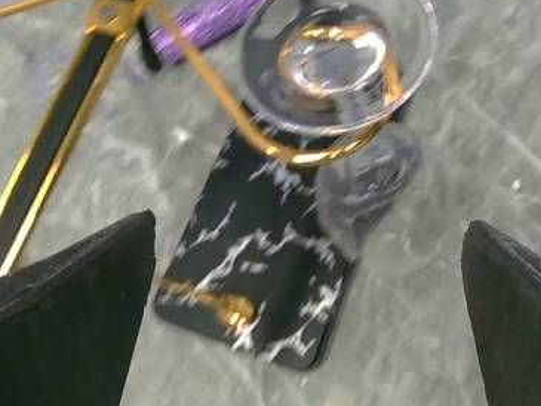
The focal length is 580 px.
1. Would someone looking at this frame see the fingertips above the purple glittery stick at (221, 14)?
No.
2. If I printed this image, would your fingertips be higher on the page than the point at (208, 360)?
Yes.
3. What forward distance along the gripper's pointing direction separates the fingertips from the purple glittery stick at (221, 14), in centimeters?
37.6 cm.
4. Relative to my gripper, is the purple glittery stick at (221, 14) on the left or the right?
Left.
